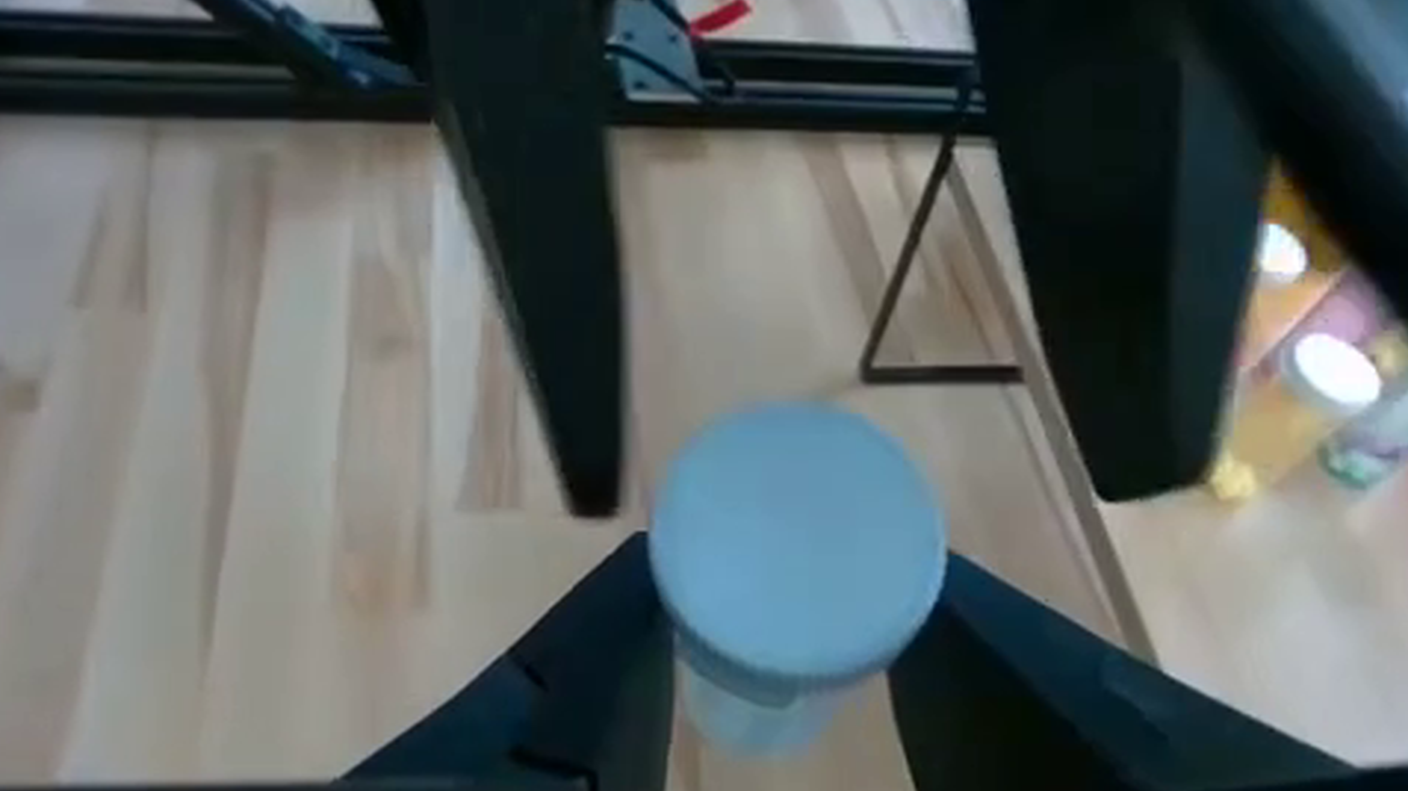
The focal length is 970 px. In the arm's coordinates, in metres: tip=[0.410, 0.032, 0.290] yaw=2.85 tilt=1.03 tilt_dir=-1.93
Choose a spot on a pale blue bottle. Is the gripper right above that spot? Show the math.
Pale blue bottle: at (786, 550)
Where the gripper would land: (803, 580)
Offset right in the image ≈ -0.007 m
Offset up in the image ≈ -0.011 m, after correcting for the viewing angle (in raw pixels, the point is above the landing spot)
Image right, in the arm's axes = (cos(yaw), sin(yaw)) = (cos(2.85), sin(2.85)) = (-0.958, 0.287)
Image up, in the arm's axes = (-sin(yaw), cos(yaw)) = (-0.287, -0.958)
Move = offset right × image right + offset up × image up = -0.007 × (-0.958, 0.287) + (-0.011) × (-0.287, -0.958) = (0.010, 0.009) m
New position = tip + move = (0.410, 0.032) + (0.010, 0.009) = (0.420, 0.041) m
Distance to move = √(0.010² + 0.009²) = 0.013 m
Lined up (within 0.02 m)? 0.013 < 0.02, so yes
